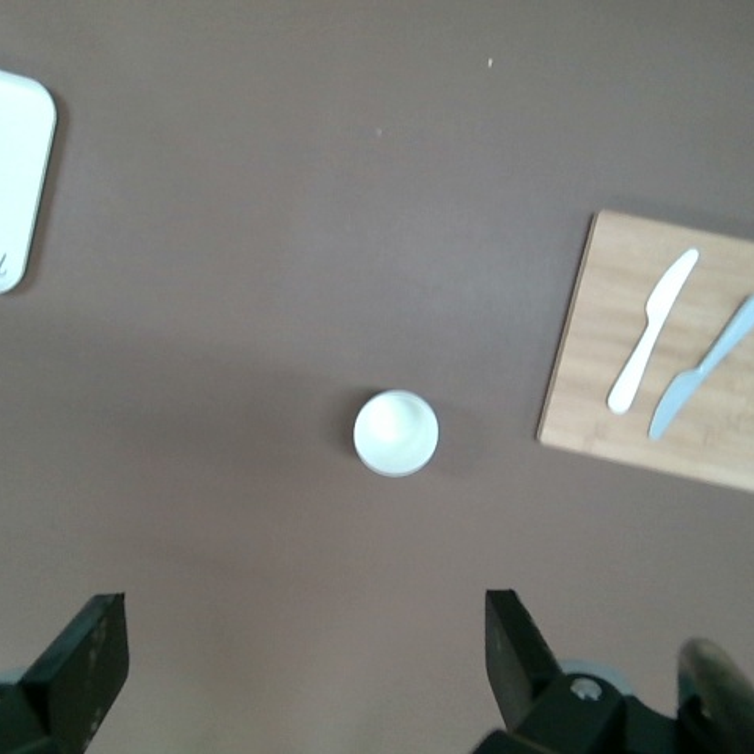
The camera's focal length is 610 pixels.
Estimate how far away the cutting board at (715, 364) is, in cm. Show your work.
Real size ≈ 24.3 cm
Endpoints: (690, 476), (743, 240)
Apparent size = √((743 - 690)² + (476 - 240)²) = 242 px
Distance = focal length · real size / apparent size = 610 · 24.3 / 242 = 61.3 cm
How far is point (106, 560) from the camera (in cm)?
67.0
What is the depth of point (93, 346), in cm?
64.6
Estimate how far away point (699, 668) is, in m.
0.213
